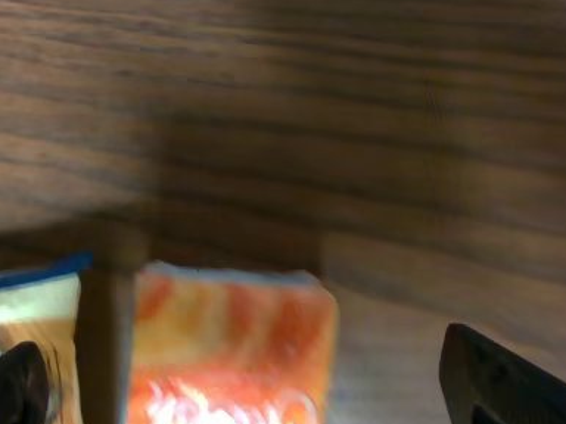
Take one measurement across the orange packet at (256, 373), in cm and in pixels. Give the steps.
True size ~ 4.8 cm
Endpoints: (131, 365), (328, 378)
Size in the image = sqrt((328 - 131)**2 + (378 - 365)**2) = 197 px
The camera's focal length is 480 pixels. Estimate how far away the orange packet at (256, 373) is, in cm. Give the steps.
Distance from the camera = focal length * true size / size in the image = 480 * 4.8 / 197 = 11.7 cm
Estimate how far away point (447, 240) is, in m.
0.143
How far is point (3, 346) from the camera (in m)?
0.106
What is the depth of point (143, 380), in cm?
11.5
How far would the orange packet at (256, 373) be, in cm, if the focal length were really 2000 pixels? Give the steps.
Distance from the camera = focal length * true size / size in the image = 2000 * 4.8 / 197 = 48.7 cm
